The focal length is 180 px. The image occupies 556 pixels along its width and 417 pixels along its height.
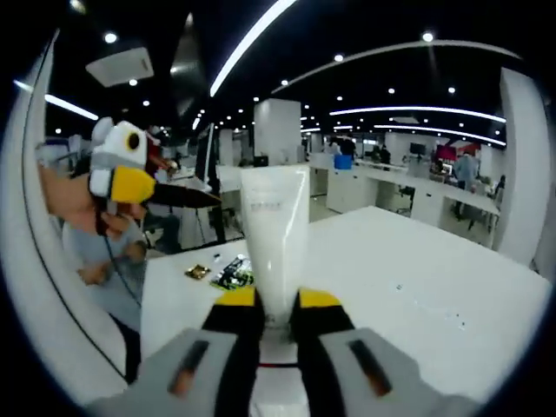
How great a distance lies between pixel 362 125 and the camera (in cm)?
541.2

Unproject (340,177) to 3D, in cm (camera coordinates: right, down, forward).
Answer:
(99.7, -47.6, 284.9)

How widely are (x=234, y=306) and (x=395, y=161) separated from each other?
6.444m

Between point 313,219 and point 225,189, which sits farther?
point 313,219

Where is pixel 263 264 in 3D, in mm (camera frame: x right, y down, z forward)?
(-9, 33, 99)

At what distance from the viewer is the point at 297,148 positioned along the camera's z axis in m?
3.957

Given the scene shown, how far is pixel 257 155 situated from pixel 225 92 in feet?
6.644

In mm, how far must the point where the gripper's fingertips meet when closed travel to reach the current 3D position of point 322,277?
359

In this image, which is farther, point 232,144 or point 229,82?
point 232,144

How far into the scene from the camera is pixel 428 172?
2.511 metres

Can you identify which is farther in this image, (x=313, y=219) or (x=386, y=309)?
(x=313, y=219)

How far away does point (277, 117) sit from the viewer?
440.5 cm

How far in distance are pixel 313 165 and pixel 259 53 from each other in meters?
2.455

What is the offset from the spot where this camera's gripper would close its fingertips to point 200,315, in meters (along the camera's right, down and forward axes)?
(-0.179, 0.177, 0.182)

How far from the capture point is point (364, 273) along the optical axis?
443 millimetres

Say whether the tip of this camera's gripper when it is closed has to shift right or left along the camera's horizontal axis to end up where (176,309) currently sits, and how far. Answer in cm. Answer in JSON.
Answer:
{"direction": "left", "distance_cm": 24.2}

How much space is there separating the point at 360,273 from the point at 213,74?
3900 mm

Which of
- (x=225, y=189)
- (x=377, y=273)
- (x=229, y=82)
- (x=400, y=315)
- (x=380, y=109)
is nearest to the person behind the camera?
(x=400, y=315)

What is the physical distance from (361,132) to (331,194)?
392.0cm

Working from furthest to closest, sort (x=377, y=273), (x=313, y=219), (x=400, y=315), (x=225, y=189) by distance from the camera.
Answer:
(x=313, y=219)
(x=225, y=189)
(x=377, y=273)
(x=400, y=315)

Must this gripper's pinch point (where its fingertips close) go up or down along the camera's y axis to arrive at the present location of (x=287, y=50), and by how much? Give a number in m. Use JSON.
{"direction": "up", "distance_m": 2.658}

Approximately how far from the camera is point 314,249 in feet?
1.912

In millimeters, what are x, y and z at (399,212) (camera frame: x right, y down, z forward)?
(2203, 106, 2827)

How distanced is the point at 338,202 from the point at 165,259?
2861 millimetres

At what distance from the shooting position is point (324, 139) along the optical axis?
547.2cm

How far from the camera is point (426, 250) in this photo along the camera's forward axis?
49.8 centimetres

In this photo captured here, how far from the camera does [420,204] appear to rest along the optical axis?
1.693 metres
